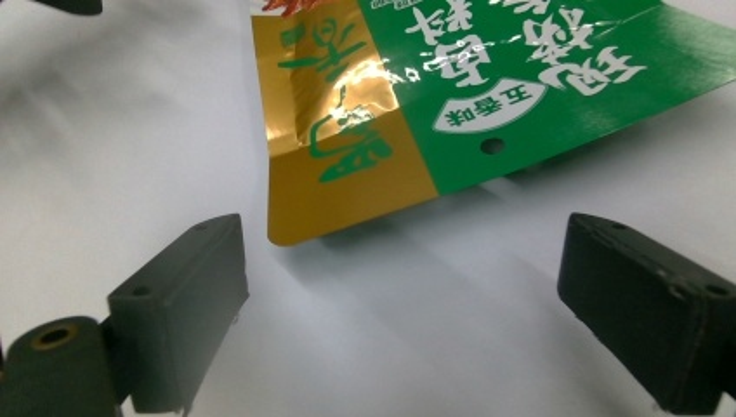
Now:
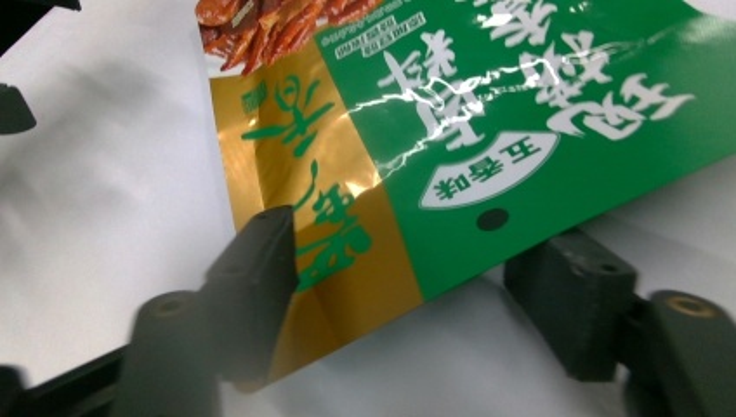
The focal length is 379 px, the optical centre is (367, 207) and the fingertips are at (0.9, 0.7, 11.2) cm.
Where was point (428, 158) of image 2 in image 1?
[441, 92]
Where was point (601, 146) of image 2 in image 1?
[576, 99]
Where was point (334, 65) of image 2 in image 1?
[368, 13]
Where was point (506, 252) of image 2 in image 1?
[503, 170]
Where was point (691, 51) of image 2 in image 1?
[652, 33]
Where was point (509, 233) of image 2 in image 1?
[506, 157]
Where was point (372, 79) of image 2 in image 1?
[401, 26]
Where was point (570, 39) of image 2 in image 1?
[565, 12]
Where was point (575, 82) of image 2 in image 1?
[564, 46]
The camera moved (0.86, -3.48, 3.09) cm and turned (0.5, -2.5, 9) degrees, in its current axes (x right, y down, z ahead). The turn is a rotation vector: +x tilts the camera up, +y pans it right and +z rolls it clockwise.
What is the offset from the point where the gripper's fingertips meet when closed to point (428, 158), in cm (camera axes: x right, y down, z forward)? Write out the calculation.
In image 1: (441, 92)
Lens distortion: small
Without the rotation = (441, 92) rotated by (-0.5, 2.5, -9) degrees = (439, 83)
Parallax in y = 83 - 158 = -75 px
Pixels from centre = 83 - 207 = -124 px
Depth = (focal length * move down - pixels from centre * move ahead) / parallax = (379 * (-3.48) - (-124) * 3.09) / (-75) = (-1318.92 - (-383.16)) / (-75) = -935.76 / (-75) = 12.5 cm
Right of the camera = (x - centre x) * depth / focal length = (428 - 367) * 12.5 / 379 = 2.0 cm
Down from the camera = (y - centre y) * depth / focal length = (158 - 207) * 12.5 / 379 = -1.6 cm
Offset = (right, down, depth) - fingertips = (2.0, -1.6, 12.5) - (0.9, 0.7, 11.2) = (1.1, -2.3, 1.3) cm
Between the fingers? no
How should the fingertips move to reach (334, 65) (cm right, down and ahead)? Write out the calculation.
In image 1: (368, 13)
Lens distortion: small
Without the rotation = (368, 13) rotated by (-0.5, 2.5, -9) degrees = (354, 18)
Parallax in y = 18 - 65 = -47 px
Pixels from centre = 18 - 207 = -189 px
Depth = (focal length * move down - pixels from centre * move ahead) / parallax = (379 * (-3.48) - (-189) * 3.09) / (-47) = (-1318.92 - (-584.01)) / (-47) = -734.91 / (-47) = 15.6 cm
Right of the camera = (x - centre x) * depth / focal length = (334 - 367) * 15.6 / 379 = -1.4 cm
Down from the camera = (y - centre y) * depth / focal length = (65 - 207) * 15.6 / 379 = -5.8 cm
Offset = (right, down, depth) - fingertips = (-1.4, -5.8, 15.6) - (0.9, 0.7, 11.2) = (-2.3, -6.5, 4.4) cm
Between the fingers? no
